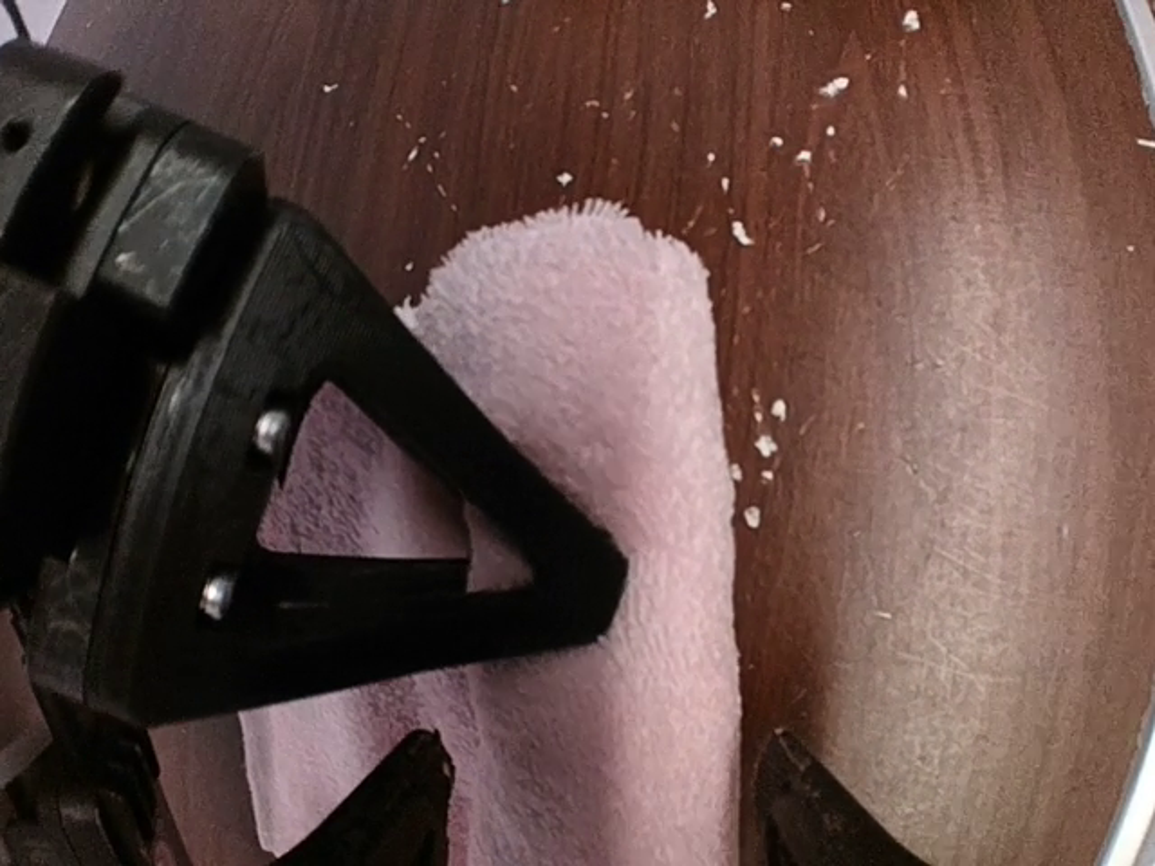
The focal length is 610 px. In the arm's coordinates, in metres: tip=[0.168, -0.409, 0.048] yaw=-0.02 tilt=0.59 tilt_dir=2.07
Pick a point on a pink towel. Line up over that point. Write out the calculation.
Pink towel: pixel (596, 753)
Going straight down, the gripper lands at: (639, 716)
Offset right in the image ≈ -0.010 m
Offset up in the image ≈ -0.008 m
Image right, in the arm's axes = (cos(yaw), sin(yaw)) = (cos(-0.02), sin(-0.02)) = (1.000, -0.020)
Image up, in the arm's axes = (-sin(yaw), cos(yaw)) = (0.020, 1.000)
Move = offset right × image right + offset up × image up = -0.010 × (1.000, -0.020) + (-0.008) × (0.020, 1.000) = (-0.010, -0.008) m
New position = tip + move = (0.168, -0.409) + (-0.010, -0.008) = (0.158, -0.417) m
Length of the move = √((-0.010)² + (-0.008)²) = 0.013 m
Lined up to begin with (within 0.02 m)? 0.013 < 0.02, so yes
